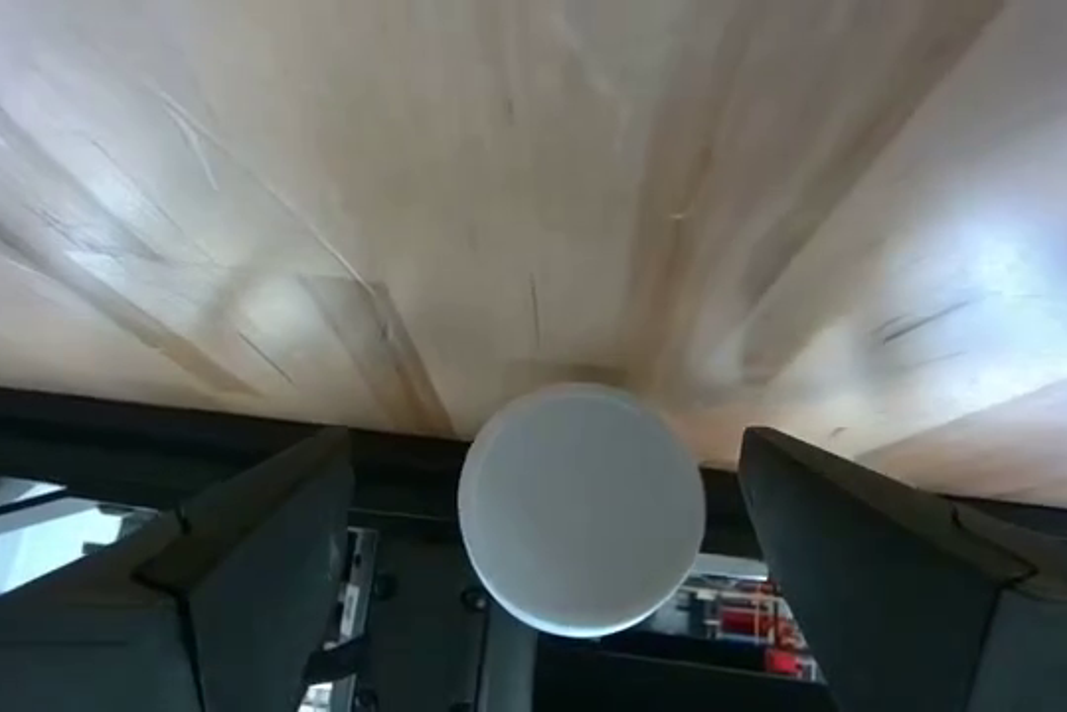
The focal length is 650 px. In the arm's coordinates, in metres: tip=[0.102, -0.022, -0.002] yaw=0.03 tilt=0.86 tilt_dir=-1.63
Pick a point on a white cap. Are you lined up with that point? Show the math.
White cap: at (581, 487)
Where the gripper would land if lowered vertically: (570, 385)
Gap right in the picture ≈ 0.002 m
Gap up in the picture ≈ 0.010 m (measured parallel to the ground, though from here the point appears below the landing spot)
Picture right, in the arm's axes = (cos(yaw), sin(yaw)) = (cos(0.03), sin(0.03)) = (1.000, 0.030)
Picture up, in the arm's axes = (-sin(yaw), cos(yaw)) = (-0.030, 1.000)
Move = gap right × picture right + gap up × picture up = 0.002 × (1.000, 0.030) + 0.010 × (-0.030, 1.000) = (0.002, 0.010) m
New position = tip + move = (0.102, -0.022) + (0.002, 0.010) = (0.104, -0.012) m
Length of the move = √(0.002² + 0.010²) = 0.010 m
Lined up (within 0.02 m)? 0.010 < 0.02, so yes
